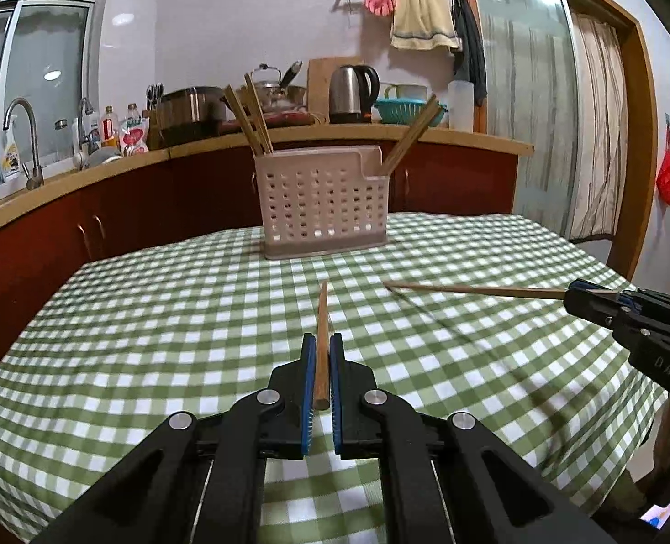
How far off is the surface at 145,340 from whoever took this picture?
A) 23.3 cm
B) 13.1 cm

A

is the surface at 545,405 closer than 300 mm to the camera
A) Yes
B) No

A

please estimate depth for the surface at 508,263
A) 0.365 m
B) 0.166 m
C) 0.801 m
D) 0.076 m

A

